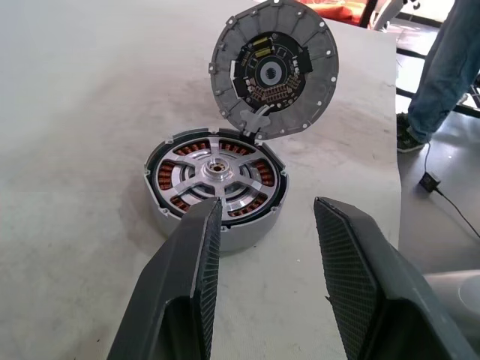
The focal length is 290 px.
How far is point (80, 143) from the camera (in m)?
0.233
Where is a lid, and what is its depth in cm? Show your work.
Position in the image: (274, 65)
Edges: (211, 84), (336, 52)
Span in the image = √((336 - 211)² + (84 - 52)²) = 129 px
Actual span ≈ 8.7 cm
Depth = focal length · actual span / span in the image = 290 · 8.7 / 129 = 19.6 cm
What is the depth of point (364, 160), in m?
0.267
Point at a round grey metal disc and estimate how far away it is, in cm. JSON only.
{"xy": [287, 16], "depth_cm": 18.3}
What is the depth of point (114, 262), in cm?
16.5
